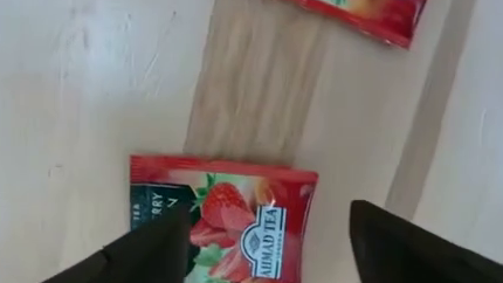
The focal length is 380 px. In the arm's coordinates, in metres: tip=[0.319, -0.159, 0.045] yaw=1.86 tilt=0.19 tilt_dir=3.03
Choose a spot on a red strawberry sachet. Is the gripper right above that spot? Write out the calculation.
Red strawberry sachet: pixel (249, 198)
Going straight down, the gripper lands at: (253, 179)
Error right in the picture ≈ -0.001 m
Error up in the picture ≈ -0.008 m
Picture right, in the arm's axes = (cos(yaw), sin(yaw)) = (cos(1.86), sin(1.86)) = (-0.285, 0.958)
Picture up, in the arm's axes = (-sin(yaw), cos(yaw)) = (-0.958, -0.285)
Move = error right × picture right + error up × picture up = -0.001 × (-0.285, 0.958) + (-0.008) × (-0.958, -0.285) = (0.008, 0.001) m
Target = tip + move = (0.319, -0.159) + (0.008, 0.001) = (0.327, -0.158) m
Length of the move = √(0.008² + 0.001²) = 0.008 m
Lined up (within 0.02 m)? 0.008 < 0.02, so yes
